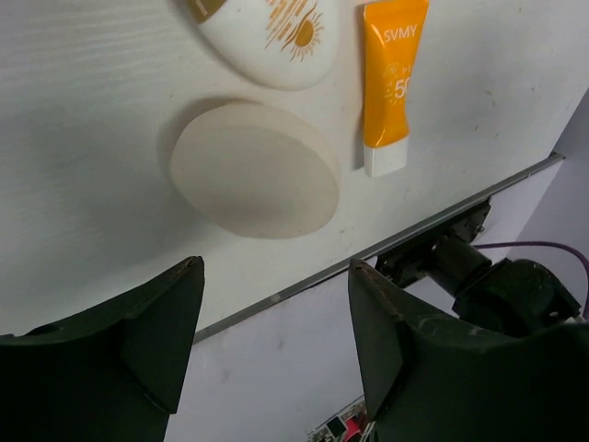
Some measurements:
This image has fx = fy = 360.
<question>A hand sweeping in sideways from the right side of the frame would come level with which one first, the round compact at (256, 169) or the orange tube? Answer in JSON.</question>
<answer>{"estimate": "the orange tube"}</answer>
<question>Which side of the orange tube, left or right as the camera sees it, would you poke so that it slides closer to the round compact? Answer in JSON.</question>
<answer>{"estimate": "right"}</answer>
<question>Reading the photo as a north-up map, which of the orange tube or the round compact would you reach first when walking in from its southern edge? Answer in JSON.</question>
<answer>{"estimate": "the round compact"}</answer>
